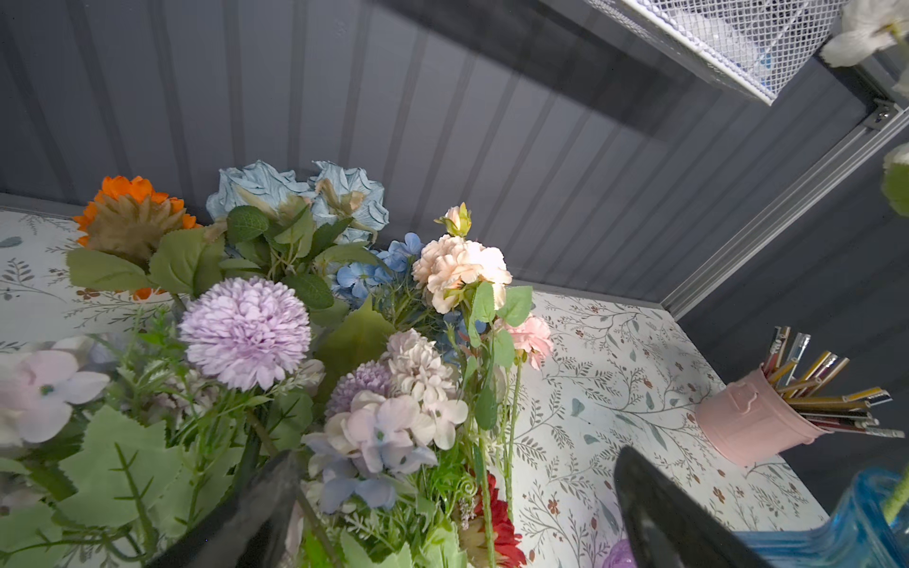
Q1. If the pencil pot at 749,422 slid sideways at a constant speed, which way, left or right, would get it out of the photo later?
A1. left

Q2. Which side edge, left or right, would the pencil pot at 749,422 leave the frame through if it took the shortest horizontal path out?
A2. right

